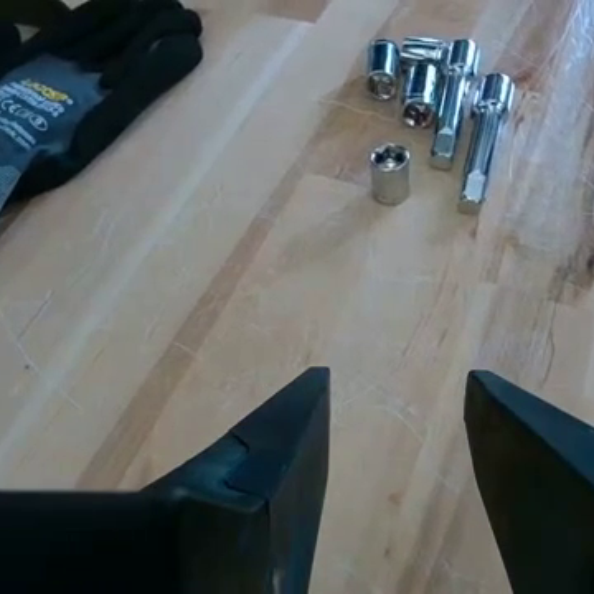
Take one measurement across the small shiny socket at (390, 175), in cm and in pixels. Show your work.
Physical size ≈ 2.5 cm
Endpoints: (390, 144), (390, 205)
Size in pixels = 205 - 144 = 61 px
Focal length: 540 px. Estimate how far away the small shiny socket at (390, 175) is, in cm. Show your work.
Distance from the camera = focal length · physical size / size in pixels = 540 · 2.5 / 61 = 22.1 cm
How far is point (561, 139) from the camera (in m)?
0.24
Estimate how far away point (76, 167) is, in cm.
25.4
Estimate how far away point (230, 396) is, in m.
0.19
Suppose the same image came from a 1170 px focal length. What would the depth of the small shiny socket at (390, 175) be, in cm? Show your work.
Distance from the camera = focal length · physical size / size in pixels = 1170 · 2.5 / 61 = 48.0 cm
